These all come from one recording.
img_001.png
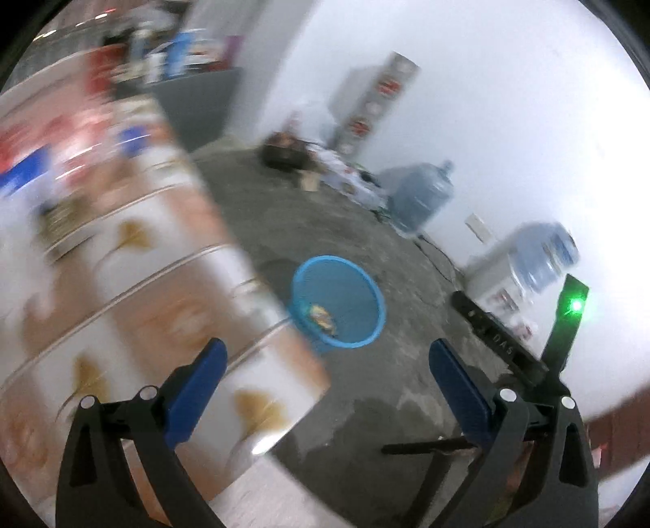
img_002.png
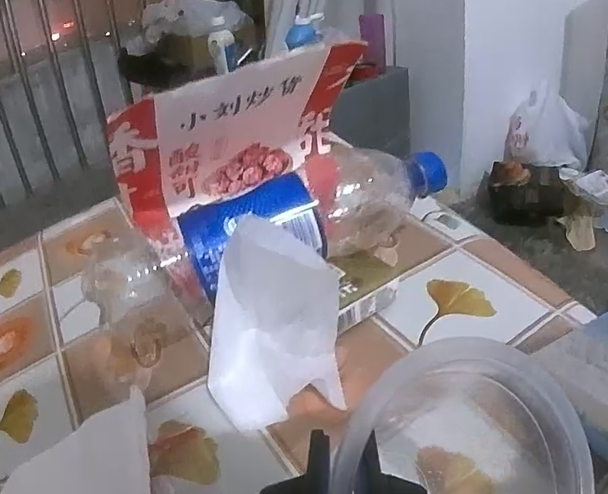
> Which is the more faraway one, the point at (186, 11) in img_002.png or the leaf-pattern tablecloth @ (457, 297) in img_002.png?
the point at (186, 11) in img_002.png
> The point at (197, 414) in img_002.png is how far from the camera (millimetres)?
256 mm
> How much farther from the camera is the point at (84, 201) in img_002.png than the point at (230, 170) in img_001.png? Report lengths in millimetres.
859 mm
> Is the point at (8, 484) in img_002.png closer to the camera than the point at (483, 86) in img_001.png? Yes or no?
yes
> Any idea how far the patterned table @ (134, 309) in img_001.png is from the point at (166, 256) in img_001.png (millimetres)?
57 mm
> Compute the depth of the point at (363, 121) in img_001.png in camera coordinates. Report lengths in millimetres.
1173 mm
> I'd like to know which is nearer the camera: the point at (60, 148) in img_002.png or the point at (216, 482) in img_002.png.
the point at (216, 482) in img_002.png
